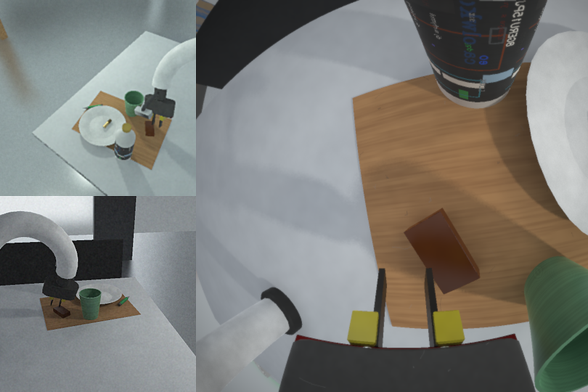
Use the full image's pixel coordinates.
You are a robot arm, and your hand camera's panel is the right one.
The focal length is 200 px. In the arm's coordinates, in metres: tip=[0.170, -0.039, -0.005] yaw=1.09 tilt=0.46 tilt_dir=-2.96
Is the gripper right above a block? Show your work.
Block: at (443, 251)
Going straight down, the gripper lands at: (420, 253)
Offset right in the image ≈ 0.023 m
Offset up in the image ≈ 0.011 m
Image right, in the arm's axes = (cos(yaw), sin(yaw)) = (cos(1.09), sin(1.09)) = (0.462, 0.887)
Image up, in the arm's axes = (-sin(yaw), cos(yaw)) = (-0.887, 0.462)
Move = offset right * image right + offset up * image up = 0.023 * (0.462, 0.887) + 0.011 * (-0.887, 0.462) = (0.001, 0.025) m
New position = tip + move = (0.170, -0.039) + (0.001, 0.025) = (0.171, -0.014) m
Distance to move = sqrt(0.001^2 + 0.025^2) = 0.025 m
Lined up (within 0.02 m)? 0.025 >= 0.02, so no
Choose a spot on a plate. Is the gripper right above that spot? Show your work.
Plate: at (577, 134)
Going straight down, the gripper lands at: (420, 253)
Offset right in the image ≈ 0.142 m
Offset up in the image ≈ 0.110 m
Image right, in the arm's axes = (cos(yaw), sin(yaw)) = (cos(1.09), sin(1.09)) = (0.462, 0.887)
Image up, in the arm's axes = (-sin(yaw), cos(yaw)) = (-0.887, 0.462)
Move = offset right * image right + offset up * image up = 0.142 * (0.462, 0.887) + 0.110 * (-0.887, 0.462) = (-0.032, 0.177) m
New position = tip + move = (0.170, -0.039) + (-0.032, 0.177) = (0.138, 0.138) m
Distance to move = sqrt((-0.032)^2 + 0.177^2) = 0.180 m
Lined up (within 0.02 m)? 0.180 >= 0.02, so no
